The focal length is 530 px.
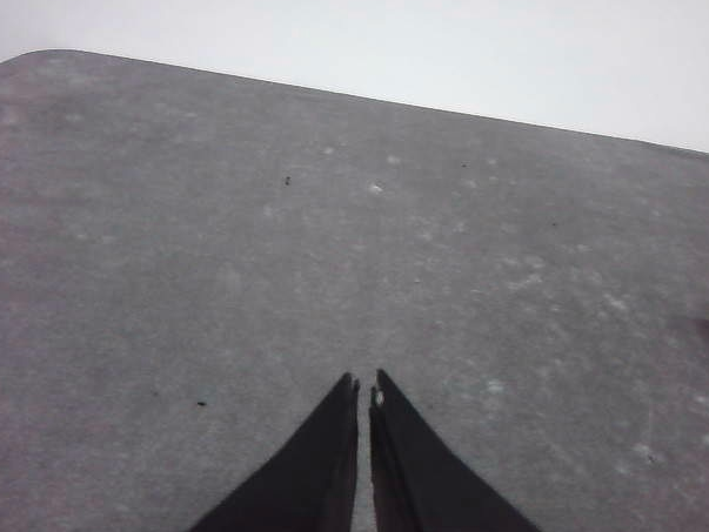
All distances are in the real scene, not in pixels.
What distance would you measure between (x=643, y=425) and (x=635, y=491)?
4.7 centimetres

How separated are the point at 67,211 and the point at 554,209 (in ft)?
1.32

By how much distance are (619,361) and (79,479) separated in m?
0.29

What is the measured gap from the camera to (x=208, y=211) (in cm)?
40.1

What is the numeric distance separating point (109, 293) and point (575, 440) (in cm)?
26.4

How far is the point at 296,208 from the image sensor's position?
425mm

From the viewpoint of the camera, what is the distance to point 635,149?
692 millimetres

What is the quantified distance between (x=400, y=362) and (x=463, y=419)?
0.154 feet

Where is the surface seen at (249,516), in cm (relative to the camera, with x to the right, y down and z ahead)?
(-1.4, 3.4, 7.3)

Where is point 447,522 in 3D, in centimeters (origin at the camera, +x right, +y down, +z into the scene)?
(1.2, 3.4, 7.1)

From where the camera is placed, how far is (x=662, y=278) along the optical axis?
1.380 ft

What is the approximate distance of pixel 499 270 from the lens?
39.3 centimetres

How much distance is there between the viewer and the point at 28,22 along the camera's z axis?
66.5cm

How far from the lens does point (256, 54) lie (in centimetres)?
67.6

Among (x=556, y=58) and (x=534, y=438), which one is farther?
(x=556, y=58)

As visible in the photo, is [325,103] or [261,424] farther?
[325,103]

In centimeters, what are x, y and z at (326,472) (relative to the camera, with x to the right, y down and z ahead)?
(-0.4, 3.2, 8.3)

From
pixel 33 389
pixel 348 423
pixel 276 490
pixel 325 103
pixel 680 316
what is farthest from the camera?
pixel 325 103

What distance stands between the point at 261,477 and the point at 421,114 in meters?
0.65

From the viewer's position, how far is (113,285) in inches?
12.37

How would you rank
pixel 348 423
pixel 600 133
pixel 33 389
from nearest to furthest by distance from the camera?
pixel 348 423 < pixel 33 389 < pixel 600 133

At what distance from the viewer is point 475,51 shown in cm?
66.1

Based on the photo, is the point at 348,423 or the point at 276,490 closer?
the point at 276,490
